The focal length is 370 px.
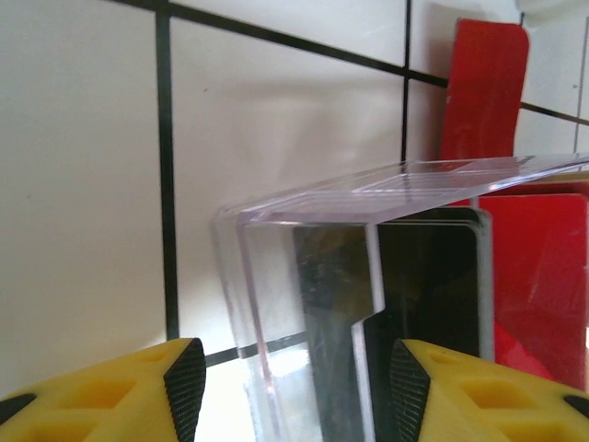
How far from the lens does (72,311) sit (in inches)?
3.49

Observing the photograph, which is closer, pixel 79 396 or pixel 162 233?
pixel 79 396

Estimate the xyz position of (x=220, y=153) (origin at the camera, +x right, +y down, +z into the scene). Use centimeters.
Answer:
(-2.1, -2.1, 10.7)

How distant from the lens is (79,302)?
0.293 feet

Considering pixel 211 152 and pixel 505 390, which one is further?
pixel 211 152

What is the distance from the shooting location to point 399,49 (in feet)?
0.482

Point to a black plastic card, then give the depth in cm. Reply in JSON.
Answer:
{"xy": [428, 303], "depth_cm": 9.6}

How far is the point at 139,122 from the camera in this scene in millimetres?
93

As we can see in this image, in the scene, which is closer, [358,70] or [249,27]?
[249,27]

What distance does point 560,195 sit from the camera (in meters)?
0.101

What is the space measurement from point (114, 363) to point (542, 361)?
0.122 metres

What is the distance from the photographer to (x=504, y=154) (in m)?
0.184

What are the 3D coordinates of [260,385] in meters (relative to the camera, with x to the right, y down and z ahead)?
(-0.011, 0.055, 0.124)

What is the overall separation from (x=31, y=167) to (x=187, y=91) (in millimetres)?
42

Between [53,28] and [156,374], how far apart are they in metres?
0.079

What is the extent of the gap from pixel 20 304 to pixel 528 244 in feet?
0.443

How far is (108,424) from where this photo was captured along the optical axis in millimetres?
56

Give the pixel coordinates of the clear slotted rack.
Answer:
(253, 303)

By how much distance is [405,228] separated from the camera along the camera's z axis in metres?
0.094
